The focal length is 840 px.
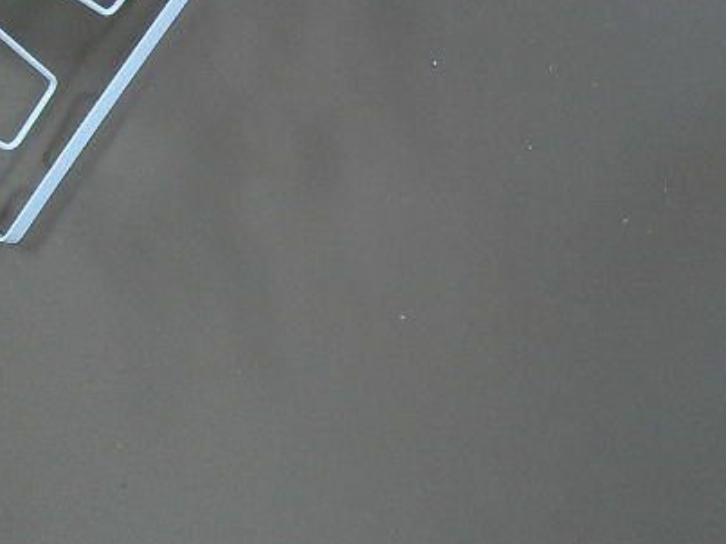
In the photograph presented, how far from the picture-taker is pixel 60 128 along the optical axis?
445 mm

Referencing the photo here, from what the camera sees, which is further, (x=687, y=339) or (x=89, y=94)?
(x=89, y=94)

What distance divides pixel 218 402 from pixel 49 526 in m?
0.106

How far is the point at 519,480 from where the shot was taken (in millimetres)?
413

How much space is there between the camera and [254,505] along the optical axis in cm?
42.5

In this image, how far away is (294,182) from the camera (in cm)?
43.1

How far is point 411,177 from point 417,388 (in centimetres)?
10.6

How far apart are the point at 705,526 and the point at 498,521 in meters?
0.099

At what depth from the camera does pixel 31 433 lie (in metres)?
0.438

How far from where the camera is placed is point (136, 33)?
44.3 centimetres

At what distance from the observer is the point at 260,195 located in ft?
1.420

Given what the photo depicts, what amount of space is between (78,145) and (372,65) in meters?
0.160

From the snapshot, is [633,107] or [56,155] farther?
[56,155]

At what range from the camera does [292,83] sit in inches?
17.09

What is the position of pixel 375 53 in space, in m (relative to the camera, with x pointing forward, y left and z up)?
(0.431, -0.007, 0.114)

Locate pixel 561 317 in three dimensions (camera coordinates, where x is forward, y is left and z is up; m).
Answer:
(0.415, -0.098, -0.023)

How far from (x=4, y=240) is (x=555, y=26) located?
30.5cm

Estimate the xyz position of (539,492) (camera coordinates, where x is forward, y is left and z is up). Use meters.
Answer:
(0.412, -0.086, -0.107)

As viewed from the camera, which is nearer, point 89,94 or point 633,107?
point 633,107

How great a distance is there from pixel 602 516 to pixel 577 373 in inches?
2.71

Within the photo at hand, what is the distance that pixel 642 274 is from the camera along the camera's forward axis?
1.354ft
